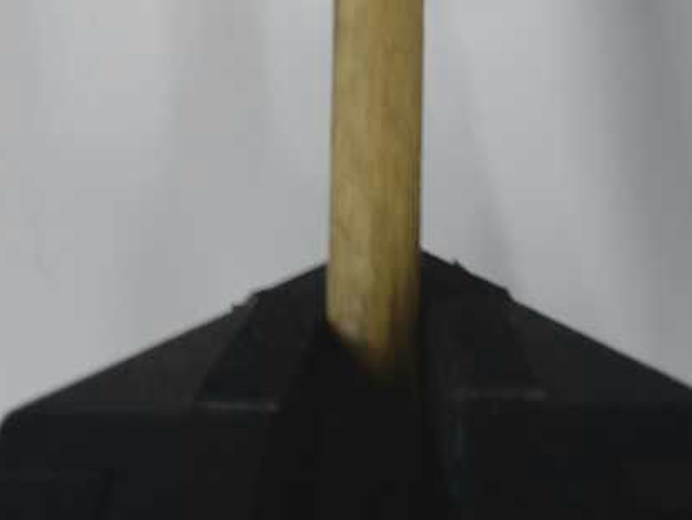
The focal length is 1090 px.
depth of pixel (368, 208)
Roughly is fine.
approximately 13 cm
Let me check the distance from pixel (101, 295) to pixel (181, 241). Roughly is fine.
approximately 2 cm
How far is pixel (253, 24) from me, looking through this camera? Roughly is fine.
approximately 24 cm
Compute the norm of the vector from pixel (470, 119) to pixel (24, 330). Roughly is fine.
approximately 11 cm
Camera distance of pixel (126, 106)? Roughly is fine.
approximately 24 cm
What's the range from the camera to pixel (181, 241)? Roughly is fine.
approximately 24 cm
